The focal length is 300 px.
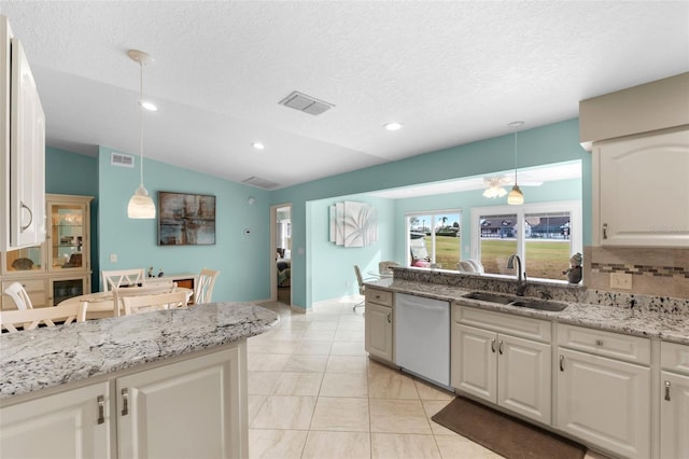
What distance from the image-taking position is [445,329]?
264cm

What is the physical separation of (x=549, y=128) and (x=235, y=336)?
292cm

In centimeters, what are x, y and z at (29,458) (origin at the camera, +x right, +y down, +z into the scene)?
(-96, 70, 91)

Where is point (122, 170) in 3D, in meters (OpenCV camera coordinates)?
(-3.48, -0.92, 4.67)

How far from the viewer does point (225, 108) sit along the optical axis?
2.77 metres

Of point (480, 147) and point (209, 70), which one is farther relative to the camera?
point (480, 147)

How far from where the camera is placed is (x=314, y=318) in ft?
16.8

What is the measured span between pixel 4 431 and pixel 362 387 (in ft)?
8.03

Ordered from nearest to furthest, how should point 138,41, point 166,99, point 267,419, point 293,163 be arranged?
point 138,41 < point 267,419 < point 166,99 < point 293,163

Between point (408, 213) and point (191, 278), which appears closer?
point (191, 278)

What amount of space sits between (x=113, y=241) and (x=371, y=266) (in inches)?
195

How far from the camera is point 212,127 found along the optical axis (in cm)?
340

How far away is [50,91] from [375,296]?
375 cm

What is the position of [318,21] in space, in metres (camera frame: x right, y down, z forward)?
(-0.14, -1.09, 1.56)

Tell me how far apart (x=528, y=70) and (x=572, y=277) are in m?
1.73

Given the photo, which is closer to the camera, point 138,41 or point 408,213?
point 138,41

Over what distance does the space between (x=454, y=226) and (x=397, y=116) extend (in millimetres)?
4973

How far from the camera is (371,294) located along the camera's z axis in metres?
3.36

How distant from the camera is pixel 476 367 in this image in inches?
96.6

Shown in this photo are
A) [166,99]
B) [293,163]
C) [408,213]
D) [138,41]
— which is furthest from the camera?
[408,213]

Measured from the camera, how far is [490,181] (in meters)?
4.18

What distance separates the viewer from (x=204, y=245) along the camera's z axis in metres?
5.42

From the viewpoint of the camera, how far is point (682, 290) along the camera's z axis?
79.5 inches
